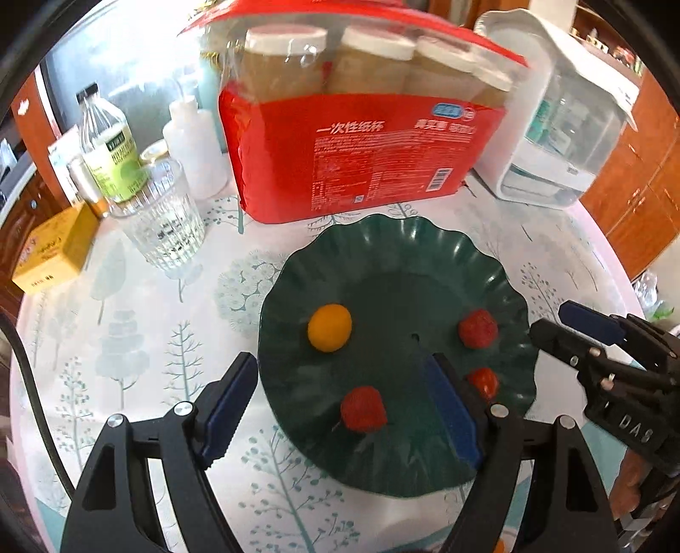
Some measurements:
how far apart the spot at pixel (188, 433) and the spot at pixel (151, 420)
(Unit: inches)
0.7 inches or so.
Tell me the distance from the camera to the spot at pixel (245, 129). (Unit: inches)
6.1 inches from the camera.
Which is closer to the camera if you compare the spot at pixel (489, 232) and the spot at pixel (440, 431)?
Closer: the spot at pixel (440, 431)
quick check: the spot at pixel (269, 373) or the spot at pixel (222, 209) closer to cam?
The spot at pixel (269, 373), I think.
Is the camera more than 5 inches away from the spot at pixel (188, 433)?
No
From where this photo was taken, how far away is the spot at pixel (151, 420) (inches)?
Approximately 2.5 inches.
How far apart, point to point, are the spot at pixel (245, 129) and the spot at pixel (222, 209) (inches)?
Just about 5.5 inches.
